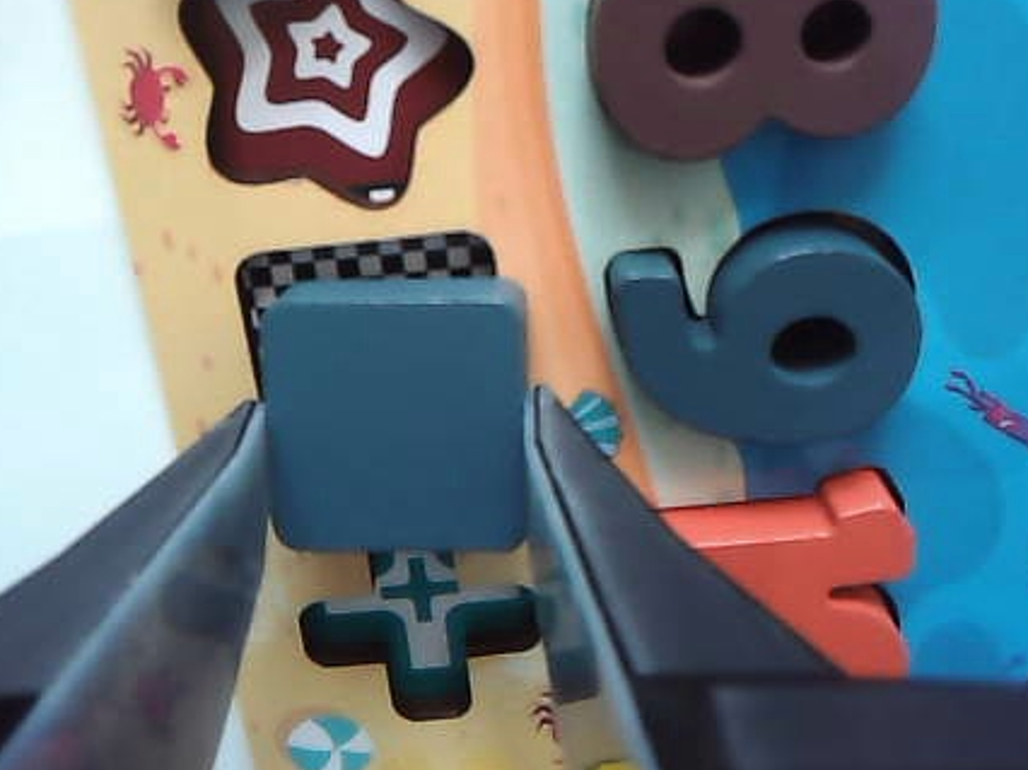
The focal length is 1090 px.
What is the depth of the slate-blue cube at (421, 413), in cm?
12.3
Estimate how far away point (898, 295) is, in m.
0.14
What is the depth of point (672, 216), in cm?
14.4
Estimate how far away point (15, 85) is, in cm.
14.0
